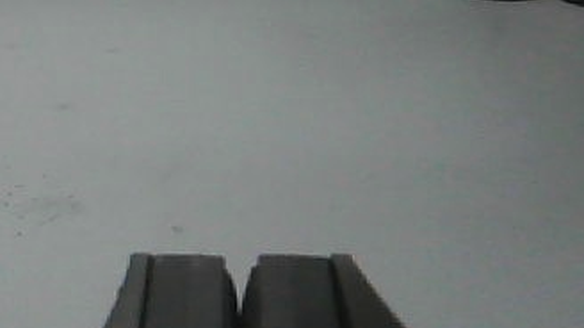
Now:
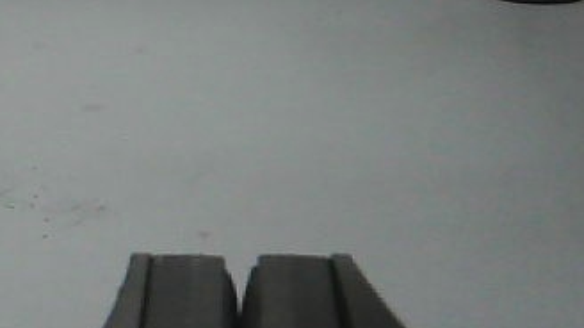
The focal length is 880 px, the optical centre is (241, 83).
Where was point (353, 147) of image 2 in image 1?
[324, 142]
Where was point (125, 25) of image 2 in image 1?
[98, 25]
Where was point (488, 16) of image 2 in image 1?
[457, 13]
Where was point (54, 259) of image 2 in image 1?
[28, 256]
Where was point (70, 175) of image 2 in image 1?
[44, 174]
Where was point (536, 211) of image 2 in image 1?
[503, 202]
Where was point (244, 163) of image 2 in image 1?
[217, 159]
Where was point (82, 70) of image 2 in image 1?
[56, 70]
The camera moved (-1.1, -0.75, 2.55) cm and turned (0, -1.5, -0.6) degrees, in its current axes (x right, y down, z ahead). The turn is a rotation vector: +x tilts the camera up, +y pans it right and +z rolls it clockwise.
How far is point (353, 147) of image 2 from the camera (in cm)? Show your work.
Same point in image 1: (324, 142)
Lens distortion: small
With the camera's turn undone = (324, 142) rotated by (0, 1.5, 0.6) degrees = (347, 143)
Disparity in x = 347 - 353 = -6 px, too small to triangulate
Estimated depth ≈ 218.0 cm
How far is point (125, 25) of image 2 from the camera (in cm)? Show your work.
Same point in image 1: (98, 25)
Lens distortion: small
With the camera's turn undone = (98, 25) rotated by (0, 1.5, 0.6) degrees = (122, 24)
Disparity in x = 122 - 125 = -3 px, too small to triangulate
Estimated depth ≈ 309.1 cm
